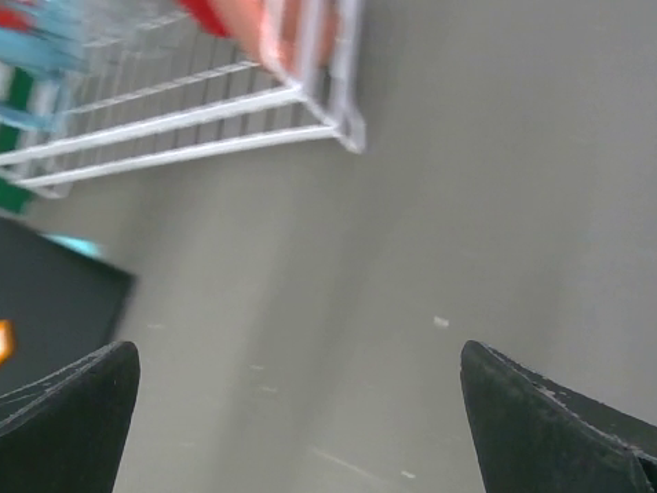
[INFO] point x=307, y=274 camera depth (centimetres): 44.5
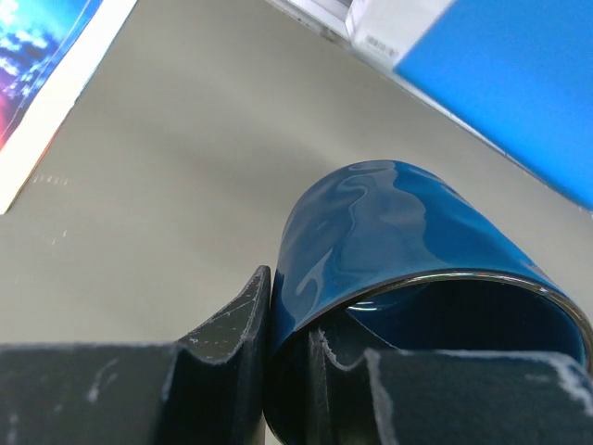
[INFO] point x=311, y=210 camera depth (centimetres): 11.6
